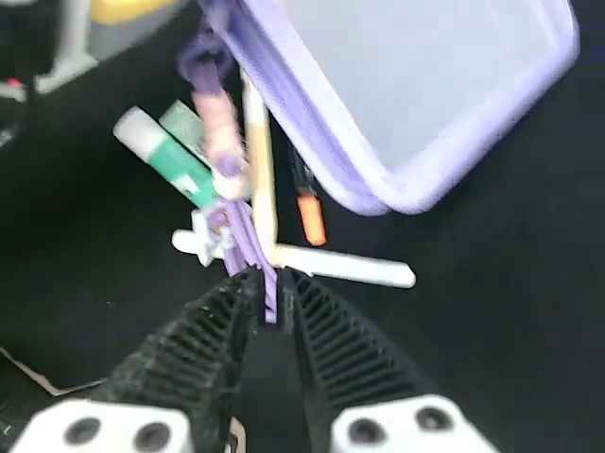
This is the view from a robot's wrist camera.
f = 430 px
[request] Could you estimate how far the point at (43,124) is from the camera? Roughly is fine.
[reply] 231 mm
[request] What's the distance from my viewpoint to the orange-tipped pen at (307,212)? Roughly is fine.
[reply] 250 mm
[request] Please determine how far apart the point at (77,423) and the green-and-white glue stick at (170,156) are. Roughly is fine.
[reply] 171 mm
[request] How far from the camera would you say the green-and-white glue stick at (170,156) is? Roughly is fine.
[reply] 227 mm
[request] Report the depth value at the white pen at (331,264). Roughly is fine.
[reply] 258 mm
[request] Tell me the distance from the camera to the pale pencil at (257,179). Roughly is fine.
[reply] 235 mm
